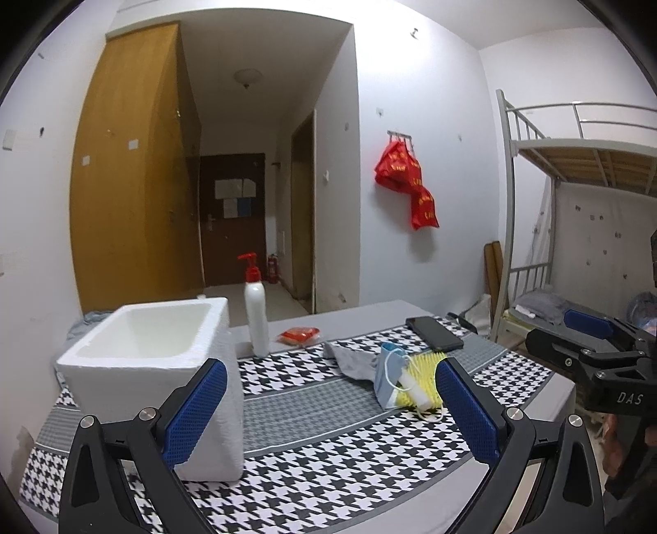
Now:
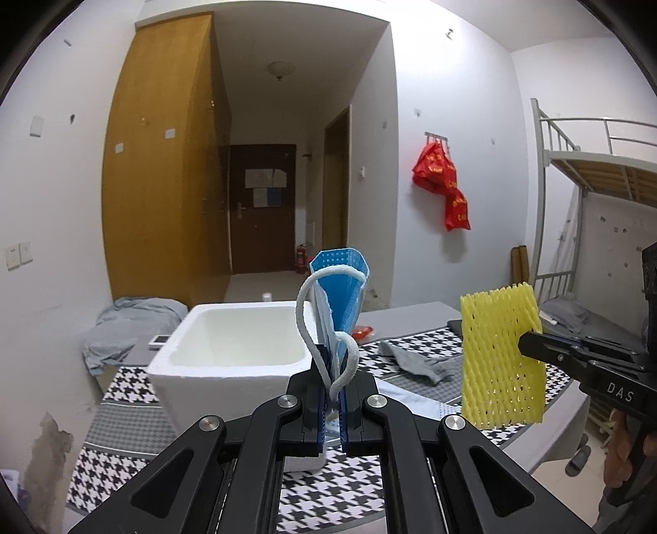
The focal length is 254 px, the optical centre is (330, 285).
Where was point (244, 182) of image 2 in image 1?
[214, 193]
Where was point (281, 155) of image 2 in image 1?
[250, 165]
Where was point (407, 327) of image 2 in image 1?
[360, 327]
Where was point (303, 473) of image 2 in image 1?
[219, 484]
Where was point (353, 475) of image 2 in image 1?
[273, 490]
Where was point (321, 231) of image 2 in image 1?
[290, 239]
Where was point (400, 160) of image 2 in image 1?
[362, 161]
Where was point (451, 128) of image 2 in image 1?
[417, 127]
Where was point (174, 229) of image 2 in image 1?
[138, 240]
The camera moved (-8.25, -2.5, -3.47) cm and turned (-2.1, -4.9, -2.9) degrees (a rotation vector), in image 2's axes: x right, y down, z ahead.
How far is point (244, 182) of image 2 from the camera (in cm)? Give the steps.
In image 1: (214, 193)
Lens distortion: too large to triangulate
Estimated depth ≈ 350.6 cm
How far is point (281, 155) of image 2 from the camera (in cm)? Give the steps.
In image 1: (250, 165)
Lens distortion: too large to triangulate
Estimated depth ≈ 354.0 cm
